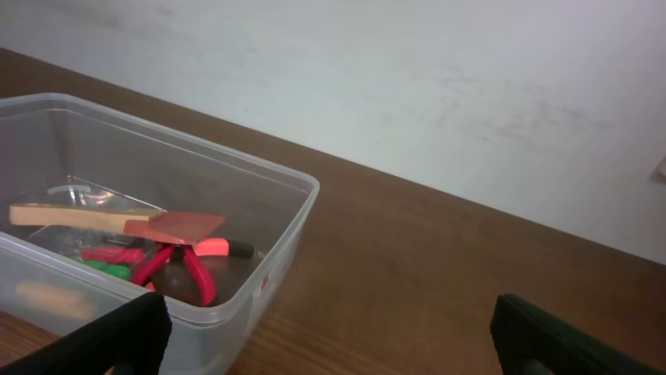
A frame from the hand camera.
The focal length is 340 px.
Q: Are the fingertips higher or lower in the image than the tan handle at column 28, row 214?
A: Lower.
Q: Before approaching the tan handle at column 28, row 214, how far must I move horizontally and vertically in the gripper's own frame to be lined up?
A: 10.8 in left, 3.0 in down.
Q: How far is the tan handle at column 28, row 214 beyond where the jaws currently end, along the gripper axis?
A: About 7.5 in.
